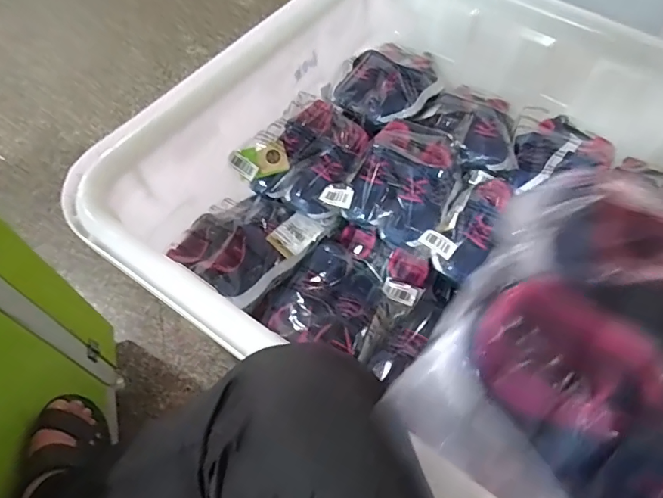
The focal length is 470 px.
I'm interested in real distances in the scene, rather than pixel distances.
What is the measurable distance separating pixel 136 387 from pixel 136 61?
1.157 metres

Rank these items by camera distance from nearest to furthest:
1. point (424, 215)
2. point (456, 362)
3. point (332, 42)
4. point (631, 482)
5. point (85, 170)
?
point (631, 482) → point (456, 362) → point (85, 170) → point (424, 215) → point (332, 42)

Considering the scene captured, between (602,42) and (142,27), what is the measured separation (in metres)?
1.555

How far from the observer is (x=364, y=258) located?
73.4 cm

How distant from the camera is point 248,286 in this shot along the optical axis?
26.14 inches

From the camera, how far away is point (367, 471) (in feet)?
0.941

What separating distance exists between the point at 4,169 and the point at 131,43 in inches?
24.74

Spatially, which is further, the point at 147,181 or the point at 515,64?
the point at 515,64

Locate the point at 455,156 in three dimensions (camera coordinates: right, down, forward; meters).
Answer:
(0.204, -0.152, 0.767)

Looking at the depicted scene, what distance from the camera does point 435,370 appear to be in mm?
256

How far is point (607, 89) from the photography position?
2.456 feet

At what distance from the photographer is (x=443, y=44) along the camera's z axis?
2.877 ft

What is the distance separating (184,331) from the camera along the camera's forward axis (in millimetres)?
1116

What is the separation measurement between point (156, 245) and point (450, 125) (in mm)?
522

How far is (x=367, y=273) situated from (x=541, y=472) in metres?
0.500

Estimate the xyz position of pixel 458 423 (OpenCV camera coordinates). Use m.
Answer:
(0.069, 0.095, 0.254)

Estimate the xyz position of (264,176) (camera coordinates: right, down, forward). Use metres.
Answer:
(-0.107, -0.116, 0.750)

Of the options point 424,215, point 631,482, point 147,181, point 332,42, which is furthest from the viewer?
point 332,42

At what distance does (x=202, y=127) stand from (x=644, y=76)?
2.184ft

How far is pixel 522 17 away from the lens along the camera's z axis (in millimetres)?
788

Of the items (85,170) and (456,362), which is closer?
(456,362)

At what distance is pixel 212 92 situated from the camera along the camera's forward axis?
0.640m

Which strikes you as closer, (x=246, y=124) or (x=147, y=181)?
(x=147, y=181)
